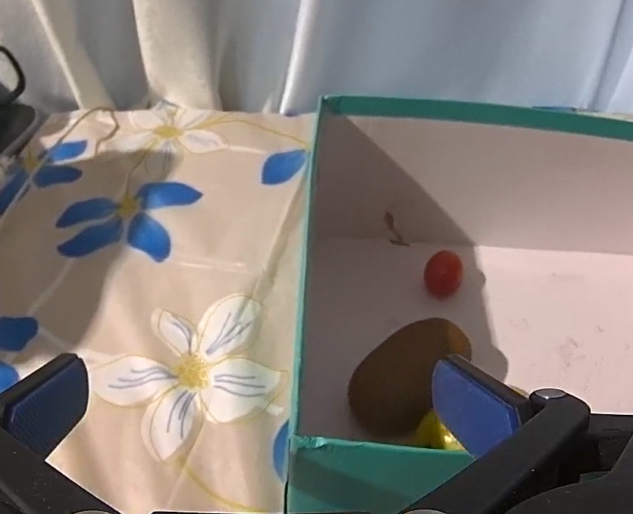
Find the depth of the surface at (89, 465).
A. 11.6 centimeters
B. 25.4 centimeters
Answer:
B
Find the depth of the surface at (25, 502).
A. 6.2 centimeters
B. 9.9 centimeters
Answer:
A
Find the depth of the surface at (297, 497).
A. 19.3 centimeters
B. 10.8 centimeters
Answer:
A
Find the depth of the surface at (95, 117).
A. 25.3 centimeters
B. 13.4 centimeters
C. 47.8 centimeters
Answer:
C
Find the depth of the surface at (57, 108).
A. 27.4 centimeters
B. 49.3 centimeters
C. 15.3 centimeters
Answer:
B
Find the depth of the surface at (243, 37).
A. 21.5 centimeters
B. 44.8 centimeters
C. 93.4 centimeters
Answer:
B
